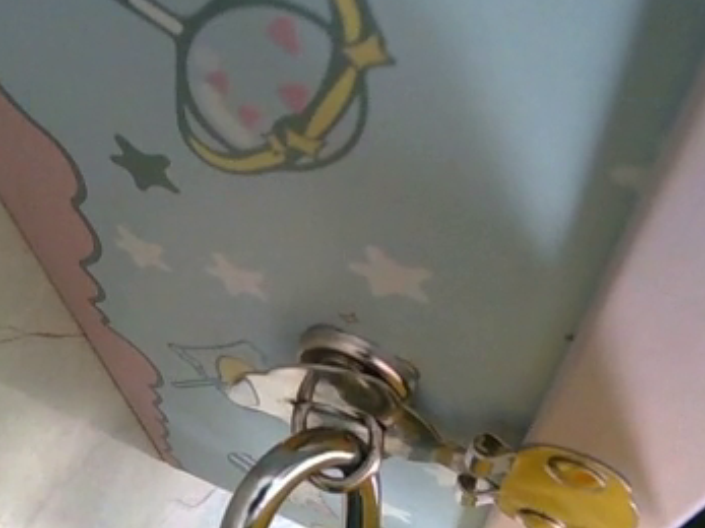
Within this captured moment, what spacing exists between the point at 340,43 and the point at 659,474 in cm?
4.9

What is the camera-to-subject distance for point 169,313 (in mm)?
94

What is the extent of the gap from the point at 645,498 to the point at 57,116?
6.5 cm

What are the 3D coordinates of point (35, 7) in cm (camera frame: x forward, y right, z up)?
(5.9, -2.4, 1.9)

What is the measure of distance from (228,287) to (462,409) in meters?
0.027

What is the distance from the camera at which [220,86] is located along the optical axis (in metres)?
0.059

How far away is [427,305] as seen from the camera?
0.230 feet

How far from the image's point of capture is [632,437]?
7.0 cm

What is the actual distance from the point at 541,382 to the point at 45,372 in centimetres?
6.6

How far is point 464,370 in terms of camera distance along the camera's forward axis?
0.075 meters

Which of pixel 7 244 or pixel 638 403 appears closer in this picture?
pixel 638 403

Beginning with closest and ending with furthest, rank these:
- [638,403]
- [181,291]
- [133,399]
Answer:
1. [638,403]
2. [181,291]
3. [133,399]

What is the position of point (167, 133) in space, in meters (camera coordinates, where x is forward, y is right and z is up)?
(0.065, -0.015, 0.011)

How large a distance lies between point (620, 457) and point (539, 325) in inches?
0.70

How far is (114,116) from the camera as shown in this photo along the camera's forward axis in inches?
2.61

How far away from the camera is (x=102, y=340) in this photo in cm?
10.9

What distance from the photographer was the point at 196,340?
0.319 ft

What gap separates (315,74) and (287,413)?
0.180ft

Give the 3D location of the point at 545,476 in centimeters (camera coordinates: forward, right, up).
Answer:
(7.9, 1.9, -2.1)

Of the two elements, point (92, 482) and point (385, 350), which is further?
point (92, 482)

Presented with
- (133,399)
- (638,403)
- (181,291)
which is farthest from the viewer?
(133,399)

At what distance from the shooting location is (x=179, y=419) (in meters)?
0.125
